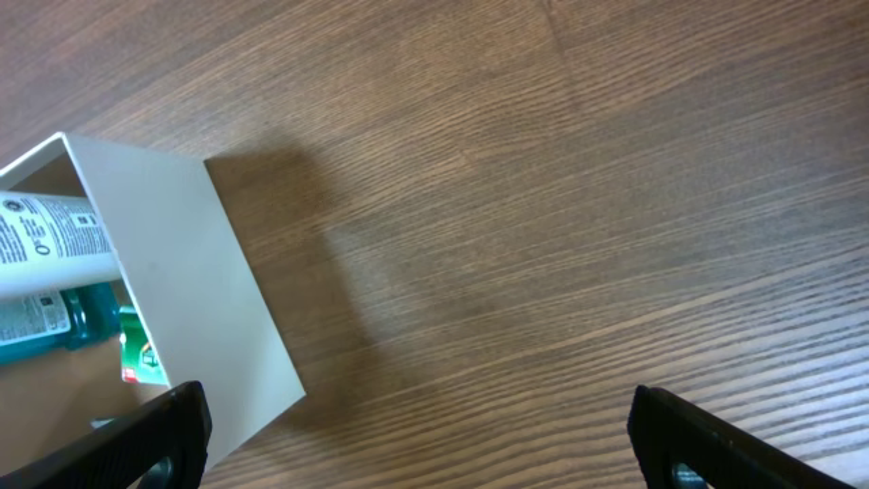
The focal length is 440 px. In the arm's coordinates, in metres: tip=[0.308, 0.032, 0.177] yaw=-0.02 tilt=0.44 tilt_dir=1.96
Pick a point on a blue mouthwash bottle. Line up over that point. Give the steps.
Blue mouthwash bottle: pixel (68, 318)
Going straight down, the gripper lands at: (486, 289)
Gap right in the image ≈ -0.280 m
Gap up in the image ≈ -0.024 m
Image right, in the arm's axes = (cos(yaw), sin(yaw)) = (cos(-0.02), sin(-0.02)) = (1.000, -0.020)
Image up, in the arm's axes = (-sin(yaw), cos(yaw)) = (0.020, 1.000)
Move = gap right · image right + gap up · image up = -0.280 · (1.000, -0.020) + (-0.024) · (0.020, 1.000) = (-0.280, -0.018) m
Target = tip + move = (0.308, 0.032) + (-0.280, -0.018) = (0.028, 0.014) m
Distance to move = √((-0.280)² + (-0.018)²) = 0.281 m
Already lined up (within 0.02 m)? 0.281 ≥ 0.02, so no
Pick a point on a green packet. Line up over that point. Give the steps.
Green packet: pixel (140, 364)
Going straight down, the gripper lands at: (486, 289)
Gap right in the image ≈ -0.236 m
Gap up in the image ≈ -0.057 m
Image right, in the arm's axes = (cos(yaw), sin(yaw)) = (cos(-0.02), sin(-0.02)) = (1.000, -0.020)
Image up, in the arm's axes = (-sin(yaw), cos(yaw)) = (0.020, 1.000)
Move = gap right · image right + gap up · image up = -0.236 · (1.000, -0.020) + (-0.057) · (0.020, 1.000) = (-0.237, -0.052) m
Target = tip + move = (0.308, 0.032) + (-0.237, -0.052) = (0.071, -0.020) m
Distance to move = √((-0.237)² + (-0.052)²) = 0.243 m
Already lined up (within 0.02 m)? 0.243 ≥ 0.02, so no
